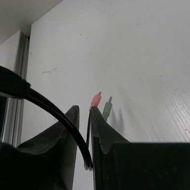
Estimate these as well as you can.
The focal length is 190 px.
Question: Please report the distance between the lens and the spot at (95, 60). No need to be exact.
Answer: Around 34 cm.

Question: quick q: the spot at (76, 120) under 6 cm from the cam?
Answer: No.

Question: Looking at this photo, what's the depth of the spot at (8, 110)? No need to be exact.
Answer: Around 40 cm.

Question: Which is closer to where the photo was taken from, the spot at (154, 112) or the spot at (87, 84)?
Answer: The spot at (154, 112).

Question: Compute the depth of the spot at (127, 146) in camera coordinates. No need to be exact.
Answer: Around 3 cm.

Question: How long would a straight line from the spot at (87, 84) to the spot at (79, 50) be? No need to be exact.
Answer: Around 9 cm.

